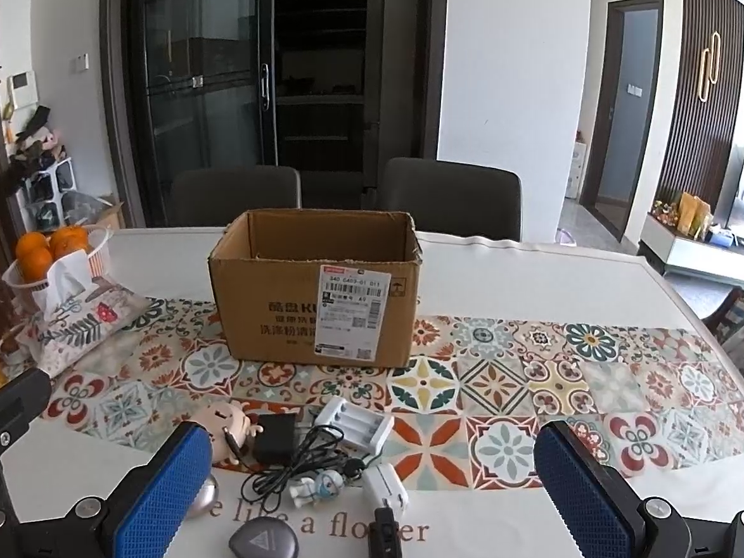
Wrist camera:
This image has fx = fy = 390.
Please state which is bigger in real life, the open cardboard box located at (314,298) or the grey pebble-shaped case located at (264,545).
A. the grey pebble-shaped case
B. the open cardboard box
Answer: B
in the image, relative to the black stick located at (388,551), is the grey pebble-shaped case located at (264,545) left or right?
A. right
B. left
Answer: B
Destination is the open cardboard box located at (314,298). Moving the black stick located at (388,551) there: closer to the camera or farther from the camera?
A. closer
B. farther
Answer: B
